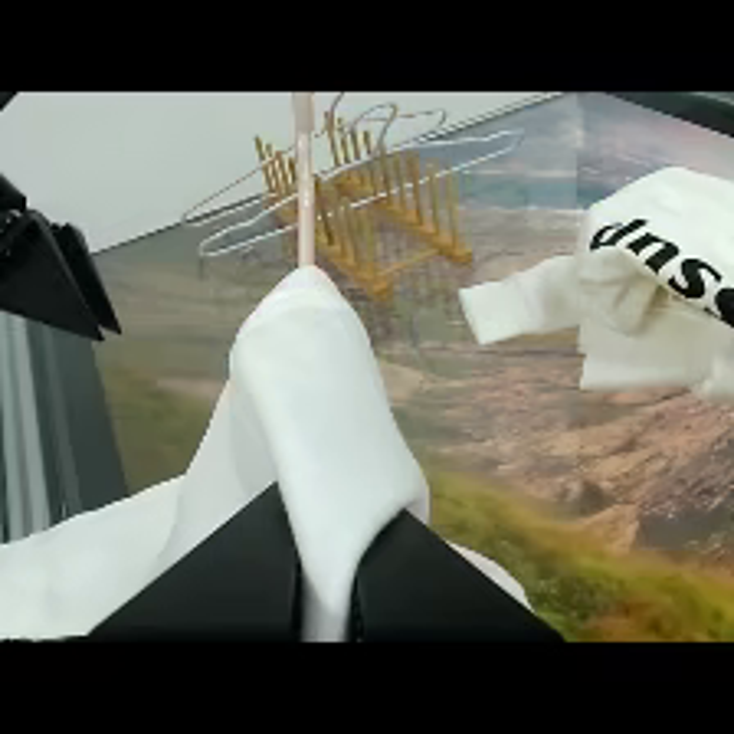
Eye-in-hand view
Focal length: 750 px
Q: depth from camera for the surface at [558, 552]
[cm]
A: Roughly 53.0 centimetres from the viewpoint.
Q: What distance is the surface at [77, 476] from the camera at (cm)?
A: Roughly 71.2 centimetres from the viewpoint.
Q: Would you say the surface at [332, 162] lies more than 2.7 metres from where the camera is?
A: No
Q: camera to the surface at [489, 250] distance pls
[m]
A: 0.885 metres or so.
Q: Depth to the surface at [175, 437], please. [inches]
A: The camera is 28.7 inches from the surface at [175, 437].
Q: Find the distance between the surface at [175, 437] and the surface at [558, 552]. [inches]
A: Close to 14.7 inches.
